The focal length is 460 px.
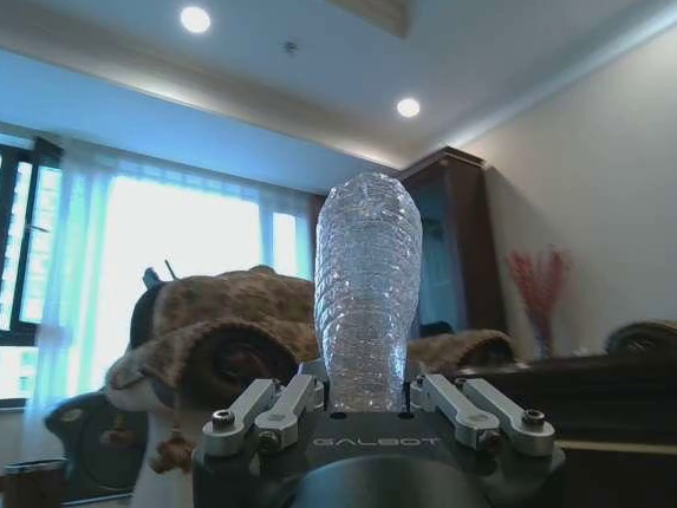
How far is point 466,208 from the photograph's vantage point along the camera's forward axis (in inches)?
124.58

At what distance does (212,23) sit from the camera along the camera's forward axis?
263.8 cm

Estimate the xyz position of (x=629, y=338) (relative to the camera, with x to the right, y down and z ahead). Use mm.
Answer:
(1045, 304, 1640)

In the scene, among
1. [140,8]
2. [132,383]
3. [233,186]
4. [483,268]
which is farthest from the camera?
[233,186]

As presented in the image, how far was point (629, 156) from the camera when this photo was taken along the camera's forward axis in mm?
2597

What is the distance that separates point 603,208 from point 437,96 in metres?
1.398

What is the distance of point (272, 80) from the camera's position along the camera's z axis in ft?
10.287

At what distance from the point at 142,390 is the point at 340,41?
7.747ft

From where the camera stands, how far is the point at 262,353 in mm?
1086

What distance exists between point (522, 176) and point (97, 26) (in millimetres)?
2775

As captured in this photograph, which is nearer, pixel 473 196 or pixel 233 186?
pixel 473 196

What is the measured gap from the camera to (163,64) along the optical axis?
2.930 m

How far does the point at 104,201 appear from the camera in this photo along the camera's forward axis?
346.3cm

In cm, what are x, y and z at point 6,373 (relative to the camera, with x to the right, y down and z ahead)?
(-213.1, 77.2, 292.2)

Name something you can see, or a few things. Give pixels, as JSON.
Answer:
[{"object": "bottle", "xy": [369, 292]}]

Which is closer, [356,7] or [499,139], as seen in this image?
[356,7]

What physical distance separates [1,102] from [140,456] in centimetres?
235.8

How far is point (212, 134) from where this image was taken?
335.0 cm
